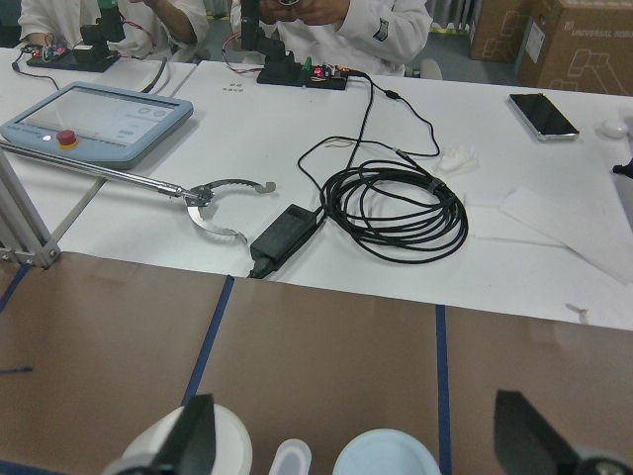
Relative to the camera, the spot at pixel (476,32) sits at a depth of 270 centimeters.
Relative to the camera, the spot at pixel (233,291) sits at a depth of 52 centimeters.
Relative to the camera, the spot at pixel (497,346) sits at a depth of 47 centimeters.
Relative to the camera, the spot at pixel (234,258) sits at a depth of 66 centimeters.
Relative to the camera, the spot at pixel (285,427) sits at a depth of 42 centimeters.
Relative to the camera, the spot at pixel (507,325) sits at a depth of 49 centimeters.
